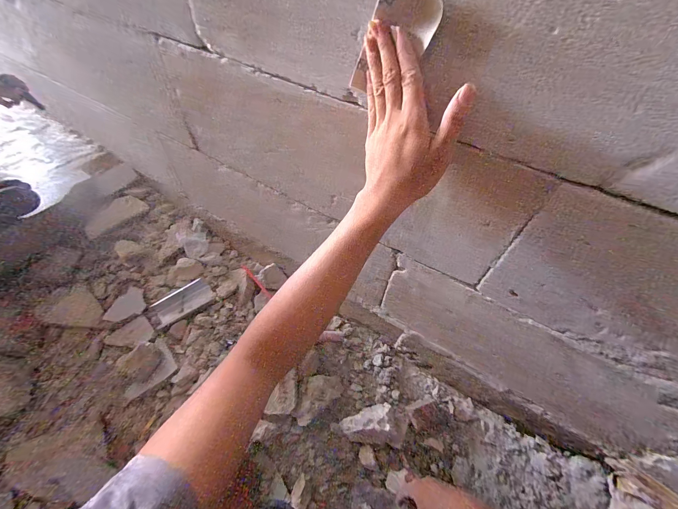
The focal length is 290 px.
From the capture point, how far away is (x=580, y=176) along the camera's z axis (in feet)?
0.859

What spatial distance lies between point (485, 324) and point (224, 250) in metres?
0.698

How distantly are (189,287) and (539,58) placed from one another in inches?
32.44

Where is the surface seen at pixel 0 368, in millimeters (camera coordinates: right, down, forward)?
(-706, 238, 598)

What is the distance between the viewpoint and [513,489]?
1.838ft

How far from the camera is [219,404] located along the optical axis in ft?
0.870

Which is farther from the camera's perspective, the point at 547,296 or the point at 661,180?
the point at 547,296

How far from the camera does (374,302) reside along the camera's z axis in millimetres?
614

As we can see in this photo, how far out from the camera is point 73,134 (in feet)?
3.129

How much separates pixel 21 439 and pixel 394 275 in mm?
802

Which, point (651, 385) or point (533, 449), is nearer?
point (651, 385)

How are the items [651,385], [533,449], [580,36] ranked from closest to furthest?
[580,36] < [651,385] < [533,449]

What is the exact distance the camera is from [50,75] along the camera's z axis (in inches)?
32.17

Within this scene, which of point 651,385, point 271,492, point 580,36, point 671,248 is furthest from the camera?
point 271,492

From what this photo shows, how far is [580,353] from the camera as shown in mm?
396

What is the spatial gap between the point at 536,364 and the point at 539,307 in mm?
144

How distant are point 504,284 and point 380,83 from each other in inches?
11.76

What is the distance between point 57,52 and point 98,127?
22.0cm

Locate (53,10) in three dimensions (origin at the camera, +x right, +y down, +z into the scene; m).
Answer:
(-0.726, -0.619, 0.729)

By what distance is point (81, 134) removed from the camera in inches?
37.82

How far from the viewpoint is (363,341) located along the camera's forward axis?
2.368 feet

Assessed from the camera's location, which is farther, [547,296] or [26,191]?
[26,191]

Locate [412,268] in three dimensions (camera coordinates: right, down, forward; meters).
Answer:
(0.122, 0.023, 0.473)
